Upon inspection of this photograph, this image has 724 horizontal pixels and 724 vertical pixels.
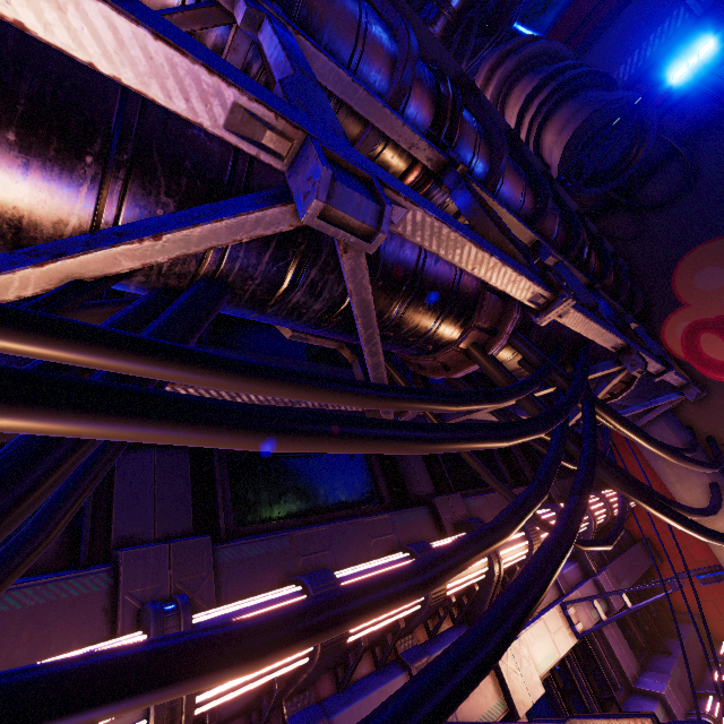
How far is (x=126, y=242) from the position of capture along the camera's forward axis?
1427 millimetres

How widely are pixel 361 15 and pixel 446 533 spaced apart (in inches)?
288

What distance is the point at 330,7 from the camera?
3.36 metres

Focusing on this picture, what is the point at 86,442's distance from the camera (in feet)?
4.15

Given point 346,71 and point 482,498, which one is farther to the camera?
point 482,498

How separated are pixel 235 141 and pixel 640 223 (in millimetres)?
14602

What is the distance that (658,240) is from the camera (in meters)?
11.7

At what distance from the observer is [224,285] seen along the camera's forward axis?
213cm

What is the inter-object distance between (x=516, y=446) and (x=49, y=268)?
12178 mm

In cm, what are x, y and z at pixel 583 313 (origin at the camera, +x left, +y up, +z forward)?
(-222, 48, 364)

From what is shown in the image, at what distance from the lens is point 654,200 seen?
39.2ft

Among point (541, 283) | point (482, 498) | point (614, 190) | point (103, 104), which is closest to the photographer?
point (103, 104)

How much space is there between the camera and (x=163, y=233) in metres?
1.44

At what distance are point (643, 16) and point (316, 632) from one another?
889 inches

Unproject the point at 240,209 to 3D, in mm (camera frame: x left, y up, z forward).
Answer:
(499, 624, 1484)

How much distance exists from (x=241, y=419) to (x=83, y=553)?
3.99m

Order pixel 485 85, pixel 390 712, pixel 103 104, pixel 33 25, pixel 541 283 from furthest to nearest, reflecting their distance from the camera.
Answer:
pixel 485 85
pixel 541 283
pixel 103 104
pixel 33 25
pixel 390 712

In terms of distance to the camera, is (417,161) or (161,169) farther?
(417,161)

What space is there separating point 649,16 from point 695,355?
1380 cm

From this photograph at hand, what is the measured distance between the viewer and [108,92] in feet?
4.91

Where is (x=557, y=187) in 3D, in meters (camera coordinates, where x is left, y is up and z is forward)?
(-4.33, 3.88, 8.03)

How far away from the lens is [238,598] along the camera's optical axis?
160 inches
